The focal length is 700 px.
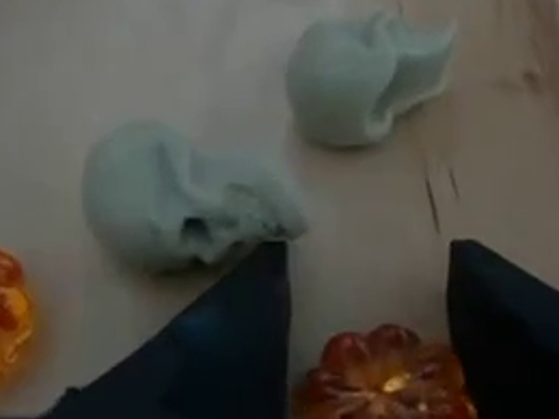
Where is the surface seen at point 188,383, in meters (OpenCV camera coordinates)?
(-0.008, 0.016, 0.066)

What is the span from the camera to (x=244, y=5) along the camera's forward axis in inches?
5.41

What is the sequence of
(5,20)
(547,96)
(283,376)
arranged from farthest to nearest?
1. (5,20)
2. (547,96)
3. (283,376)

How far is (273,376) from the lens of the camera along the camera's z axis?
0.291 feet

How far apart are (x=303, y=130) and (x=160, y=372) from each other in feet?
0.191

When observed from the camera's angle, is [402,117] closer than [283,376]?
No

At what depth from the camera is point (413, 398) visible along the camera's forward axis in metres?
0.086

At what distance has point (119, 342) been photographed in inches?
4.07

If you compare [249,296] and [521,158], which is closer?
[249,296]

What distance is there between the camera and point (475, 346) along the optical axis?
0.093 m

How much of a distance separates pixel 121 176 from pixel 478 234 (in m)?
0.054

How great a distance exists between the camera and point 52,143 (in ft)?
0.409

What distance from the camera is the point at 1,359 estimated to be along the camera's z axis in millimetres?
98

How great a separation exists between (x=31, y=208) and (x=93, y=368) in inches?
1.21

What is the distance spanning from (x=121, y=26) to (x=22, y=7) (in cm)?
2.2

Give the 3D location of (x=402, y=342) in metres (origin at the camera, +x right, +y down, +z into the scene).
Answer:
(0.016, 0.017, 0.090)

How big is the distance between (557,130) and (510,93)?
1.0 centimetres

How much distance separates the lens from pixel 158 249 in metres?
0.101

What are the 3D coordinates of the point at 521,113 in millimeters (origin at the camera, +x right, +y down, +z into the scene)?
(40, -16, 115)

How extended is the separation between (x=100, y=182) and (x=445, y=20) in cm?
6.8

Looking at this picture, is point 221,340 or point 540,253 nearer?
point 221,340

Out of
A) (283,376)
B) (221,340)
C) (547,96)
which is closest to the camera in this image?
(221,340)

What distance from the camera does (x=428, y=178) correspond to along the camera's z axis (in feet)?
0.366
